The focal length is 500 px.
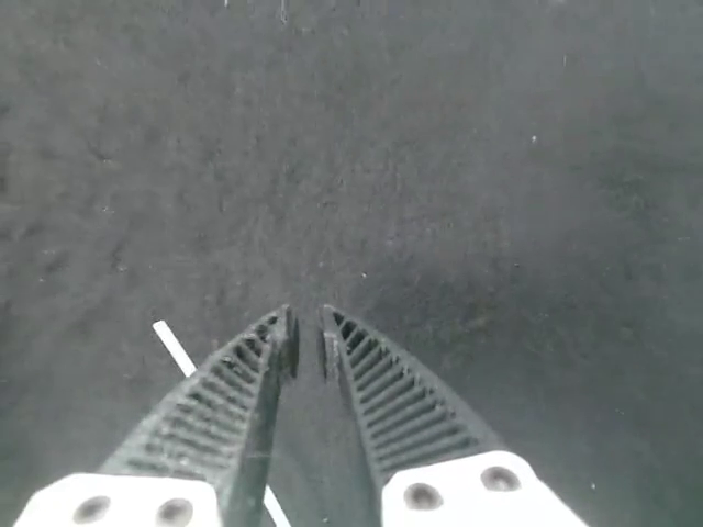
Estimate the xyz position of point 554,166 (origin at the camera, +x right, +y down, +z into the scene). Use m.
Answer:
(0.075, -0.033, 0.180)

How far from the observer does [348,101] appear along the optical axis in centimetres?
18.1

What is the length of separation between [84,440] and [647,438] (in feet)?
0.602

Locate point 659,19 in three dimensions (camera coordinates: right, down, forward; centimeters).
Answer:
(12.1, -9.3, 19.1)

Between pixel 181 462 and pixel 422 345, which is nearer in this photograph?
pixel 181 462

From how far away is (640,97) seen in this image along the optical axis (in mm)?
186

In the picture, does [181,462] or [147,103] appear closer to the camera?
[181,462]

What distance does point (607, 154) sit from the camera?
18.1 centimetres

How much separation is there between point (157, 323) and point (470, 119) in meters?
0.131

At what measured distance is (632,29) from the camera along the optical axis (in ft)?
0.624

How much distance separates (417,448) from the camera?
0.087 m

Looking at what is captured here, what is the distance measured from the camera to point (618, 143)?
18.2 centimetres

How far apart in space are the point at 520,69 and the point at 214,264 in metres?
0.132

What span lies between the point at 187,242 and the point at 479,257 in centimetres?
10.1

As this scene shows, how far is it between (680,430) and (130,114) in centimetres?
21.8

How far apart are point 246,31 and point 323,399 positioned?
0.135 m

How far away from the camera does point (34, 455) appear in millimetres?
157

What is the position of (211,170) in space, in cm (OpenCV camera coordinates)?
(-4.7, -3.1, 17.5)

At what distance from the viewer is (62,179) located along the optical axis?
0.566ft

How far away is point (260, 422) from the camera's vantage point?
99 mm

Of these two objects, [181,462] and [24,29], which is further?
[24,29]
